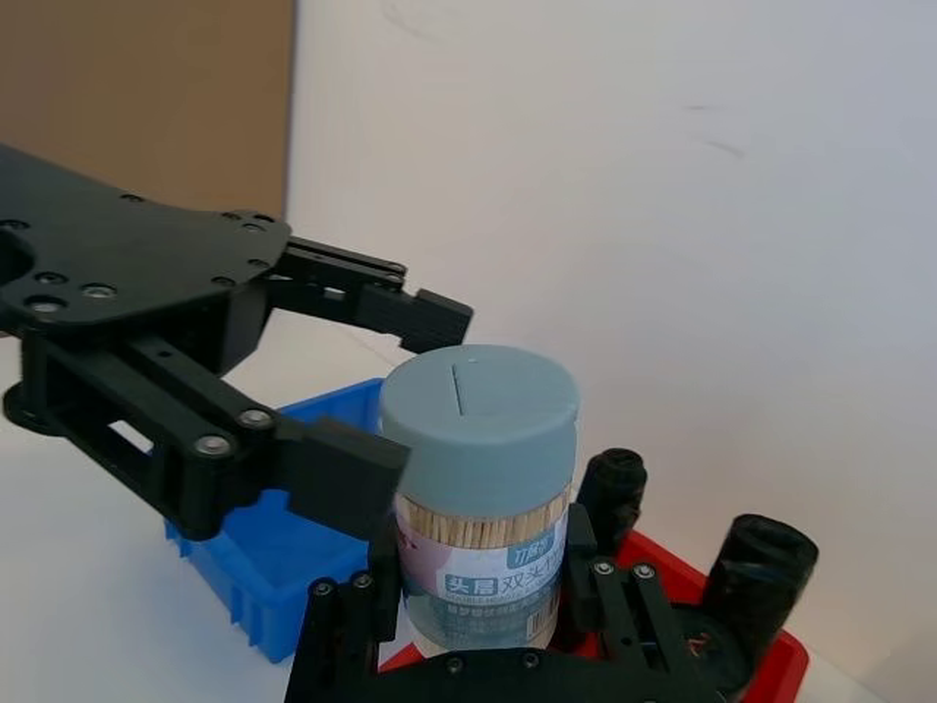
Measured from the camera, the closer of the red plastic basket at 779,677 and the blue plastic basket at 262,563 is the red plastic basket.
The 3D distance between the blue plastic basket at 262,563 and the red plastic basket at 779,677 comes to 36.8 cm.
